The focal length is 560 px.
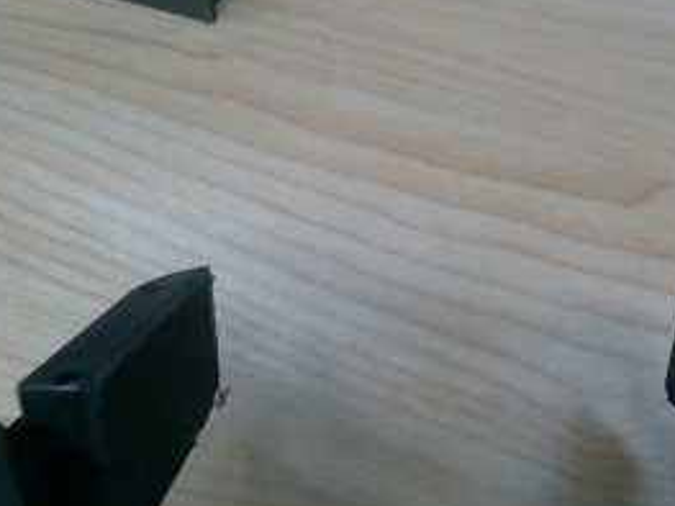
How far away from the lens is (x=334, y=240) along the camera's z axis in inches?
5.32

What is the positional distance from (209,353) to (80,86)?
0.117 metres

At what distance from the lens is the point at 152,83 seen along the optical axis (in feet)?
0.556

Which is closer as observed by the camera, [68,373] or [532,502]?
[68,373]

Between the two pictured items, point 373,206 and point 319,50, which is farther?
point 319,50

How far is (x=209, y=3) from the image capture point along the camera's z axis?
17.9 cm

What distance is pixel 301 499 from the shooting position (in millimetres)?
103

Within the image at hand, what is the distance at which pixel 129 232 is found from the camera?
140 millimetres

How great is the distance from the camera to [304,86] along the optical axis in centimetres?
16.6

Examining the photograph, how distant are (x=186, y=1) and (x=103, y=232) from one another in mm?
85

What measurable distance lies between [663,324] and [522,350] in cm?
3.3

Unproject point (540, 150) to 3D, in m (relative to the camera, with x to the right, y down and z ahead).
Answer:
(0.055, -0.028, 0.148)

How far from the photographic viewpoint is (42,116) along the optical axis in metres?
0.164

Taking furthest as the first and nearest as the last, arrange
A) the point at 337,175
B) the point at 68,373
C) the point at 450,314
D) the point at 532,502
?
the point at 337,175 → the point at 450,314 → the point at 532,502 → the point at 68,373

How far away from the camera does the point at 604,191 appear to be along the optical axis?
0.456 feet

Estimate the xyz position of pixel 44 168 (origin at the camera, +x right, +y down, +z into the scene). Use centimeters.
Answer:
(-7.6, -2.2, 15.3)

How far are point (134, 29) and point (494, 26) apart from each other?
11.4 centimetres

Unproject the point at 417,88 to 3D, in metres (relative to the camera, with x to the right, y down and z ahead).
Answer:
(0.024, -0.048, 0.164)

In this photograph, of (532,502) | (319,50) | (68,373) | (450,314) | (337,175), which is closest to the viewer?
(68,373)

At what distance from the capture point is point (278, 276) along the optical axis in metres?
0.131

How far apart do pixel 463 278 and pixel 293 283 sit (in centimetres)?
3.9

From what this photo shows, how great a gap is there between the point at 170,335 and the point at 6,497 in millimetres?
28

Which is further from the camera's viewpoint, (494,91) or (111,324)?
(494,91)
